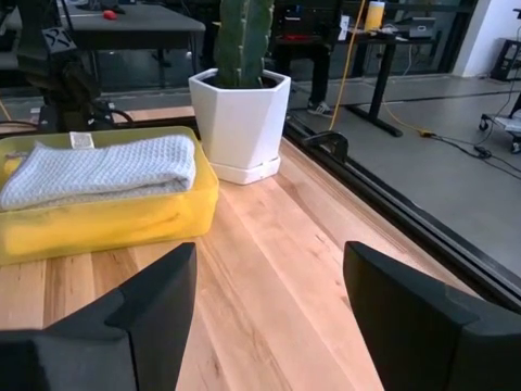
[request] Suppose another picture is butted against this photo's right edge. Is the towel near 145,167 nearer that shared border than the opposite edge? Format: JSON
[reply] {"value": "no"}
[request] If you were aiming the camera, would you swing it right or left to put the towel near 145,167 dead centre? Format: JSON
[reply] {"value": "left"}
